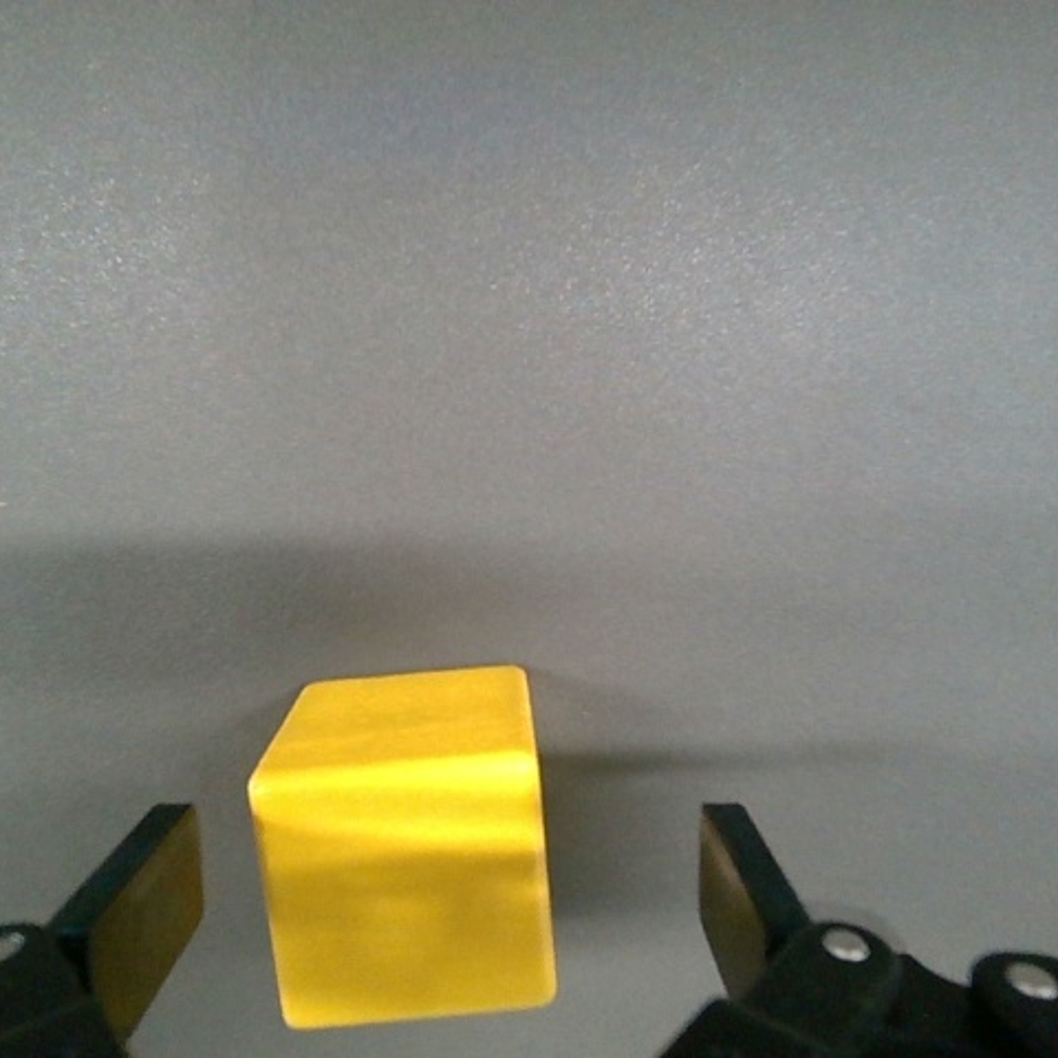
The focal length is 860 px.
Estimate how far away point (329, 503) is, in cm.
18.7
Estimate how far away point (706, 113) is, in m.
0.176
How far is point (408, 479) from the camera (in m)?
0.187
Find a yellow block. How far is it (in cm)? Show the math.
Pixel: (397, 783)
Opposite edges: (260, 860), (543, 833)
Span in pixels = √((543 - 260)² + (860 - 833)²) = 284 px
True span ≈ 4.8 cm
Distance from the camera = focal length × true span / span in pixels = 860 × 4.8 / 284 = 14.5 cm
